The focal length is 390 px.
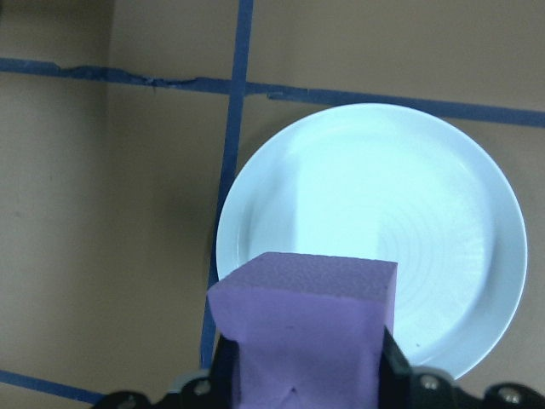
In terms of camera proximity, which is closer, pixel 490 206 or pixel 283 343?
pixel 283 343

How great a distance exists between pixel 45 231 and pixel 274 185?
0.592ft

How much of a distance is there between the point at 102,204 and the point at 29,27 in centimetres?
14.0

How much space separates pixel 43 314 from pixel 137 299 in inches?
3.15

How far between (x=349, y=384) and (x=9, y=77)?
31.5 centimetres

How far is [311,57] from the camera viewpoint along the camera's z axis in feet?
0.853

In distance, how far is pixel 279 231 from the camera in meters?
0.267

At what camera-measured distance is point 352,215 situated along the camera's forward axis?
10.27 inches

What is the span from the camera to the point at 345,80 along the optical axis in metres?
0.258

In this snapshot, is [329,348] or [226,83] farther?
[226,83]

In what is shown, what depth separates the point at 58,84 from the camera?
0.288m

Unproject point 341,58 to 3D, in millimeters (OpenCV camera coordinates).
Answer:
(43, -95, 258)

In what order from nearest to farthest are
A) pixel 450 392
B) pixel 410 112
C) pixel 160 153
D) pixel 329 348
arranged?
pixel 450 392 < pixel 329 348 < pixel 410 112 < pixel 160 153

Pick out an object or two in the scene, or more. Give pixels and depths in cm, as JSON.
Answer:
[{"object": "pale blue plate", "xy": [382, 213], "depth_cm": 25.8}, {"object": "purple block", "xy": [301, 332], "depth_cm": 13.8}]

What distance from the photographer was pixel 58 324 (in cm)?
30.3

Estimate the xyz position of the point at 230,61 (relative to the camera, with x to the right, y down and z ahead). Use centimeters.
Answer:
(-3.1, -9.7, 26.8)

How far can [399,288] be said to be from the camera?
0.855 feet

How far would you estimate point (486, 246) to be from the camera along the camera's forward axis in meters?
0.250
